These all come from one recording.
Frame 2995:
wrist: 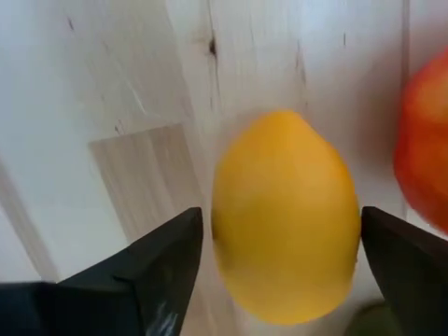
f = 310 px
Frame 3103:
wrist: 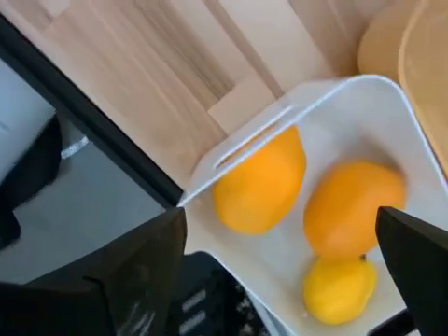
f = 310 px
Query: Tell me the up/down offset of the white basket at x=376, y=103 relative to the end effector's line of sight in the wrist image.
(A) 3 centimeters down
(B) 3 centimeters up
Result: (B)
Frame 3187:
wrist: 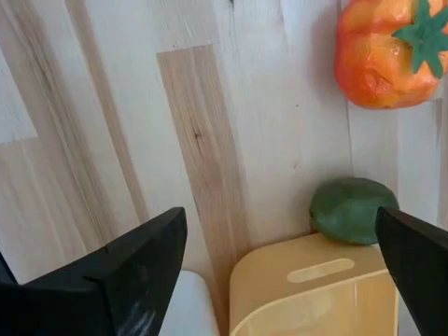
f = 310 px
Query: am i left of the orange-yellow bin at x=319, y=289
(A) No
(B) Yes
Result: (B)
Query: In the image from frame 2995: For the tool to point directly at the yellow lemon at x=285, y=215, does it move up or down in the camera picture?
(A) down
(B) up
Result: (B)
